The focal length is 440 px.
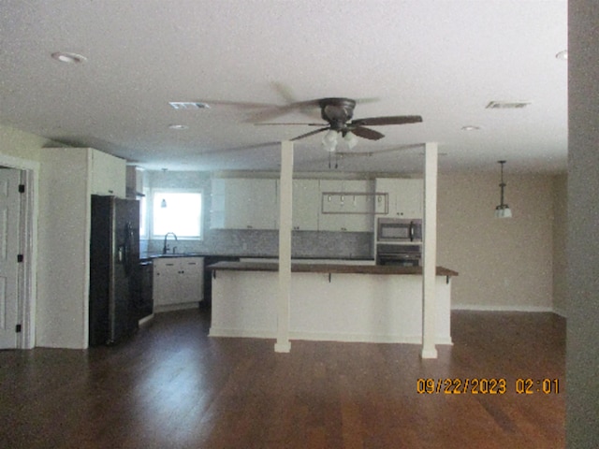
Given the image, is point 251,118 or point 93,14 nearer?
point 93,14

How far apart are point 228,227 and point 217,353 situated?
3.17 meters

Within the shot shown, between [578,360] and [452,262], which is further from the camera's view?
[452,262]

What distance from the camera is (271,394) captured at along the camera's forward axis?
369 centimetres

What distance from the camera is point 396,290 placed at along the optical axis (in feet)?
18.2

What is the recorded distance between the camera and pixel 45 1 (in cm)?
192

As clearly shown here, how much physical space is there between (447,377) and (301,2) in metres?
3.59

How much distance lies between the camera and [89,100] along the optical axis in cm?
346

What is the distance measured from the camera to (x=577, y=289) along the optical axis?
0.80 metres

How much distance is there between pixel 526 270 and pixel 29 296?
751cm

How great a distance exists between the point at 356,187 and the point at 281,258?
114 inches

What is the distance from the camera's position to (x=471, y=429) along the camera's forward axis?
121 inches

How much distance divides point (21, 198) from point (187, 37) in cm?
367

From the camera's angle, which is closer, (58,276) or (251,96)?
(251,96)

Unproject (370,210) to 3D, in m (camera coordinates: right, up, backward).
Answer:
(1.21, 0.23, -7.51)

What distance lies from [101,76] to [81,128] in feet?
6.17

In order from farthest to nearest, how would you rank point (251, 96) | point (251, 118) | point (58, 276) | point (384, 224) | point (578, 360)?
1. point (384, 224)
2. point (58, 276)
3. point (251, 118)
4. point (251, 96)
5. point (578, 360)

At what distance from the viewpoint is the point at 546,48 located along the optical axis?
2.33m

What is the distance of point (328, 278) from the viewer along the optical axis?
218 inches

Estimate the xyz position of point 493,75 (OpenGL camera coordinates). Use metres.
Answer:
(1.22, 0.94, -2.76)

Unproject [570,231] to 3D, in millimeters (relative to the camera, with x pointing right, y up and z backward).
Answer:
(514, -13, -834)

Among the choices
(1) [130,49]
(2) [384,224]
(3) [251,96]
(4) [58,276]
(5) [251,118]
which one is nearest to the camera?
(1) [130,49]

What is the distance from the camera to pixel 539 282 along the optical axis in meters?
7.67
